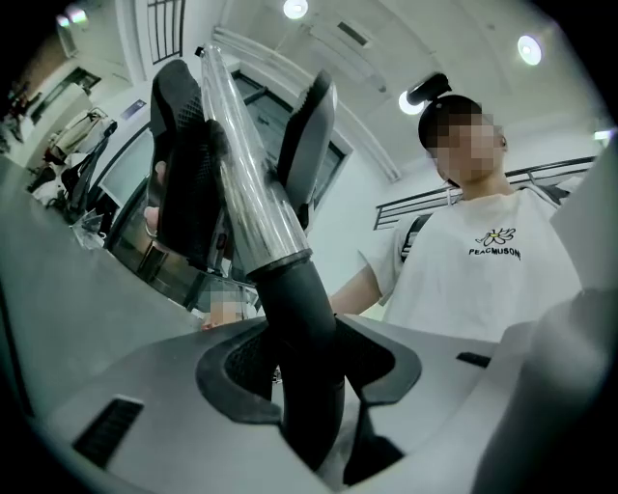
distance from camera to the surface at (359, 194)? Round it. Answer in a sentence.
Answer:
The camera is 314 cm from the surface at (359, 194).
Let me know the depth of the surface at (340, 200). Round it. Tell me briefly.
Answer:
289 cm.
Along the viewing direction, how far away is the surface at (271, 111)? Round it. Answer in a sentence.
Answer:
That's 263 cm.
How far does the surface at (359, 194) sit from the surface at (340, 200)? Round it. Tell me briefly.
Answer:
Around 62 cm.
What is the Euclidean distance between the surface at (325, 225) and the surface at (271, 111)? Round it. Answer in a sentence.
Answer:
It comes to 295 cm.
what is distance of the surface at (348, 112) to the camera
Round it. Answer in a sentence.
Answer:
Its depth is about 263 cm.
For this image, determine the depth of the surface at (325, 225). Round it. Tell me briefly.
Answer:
Maybe 272 cm.
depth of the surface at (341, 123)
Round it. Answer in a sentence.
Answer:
I'd estimate 296 cm.
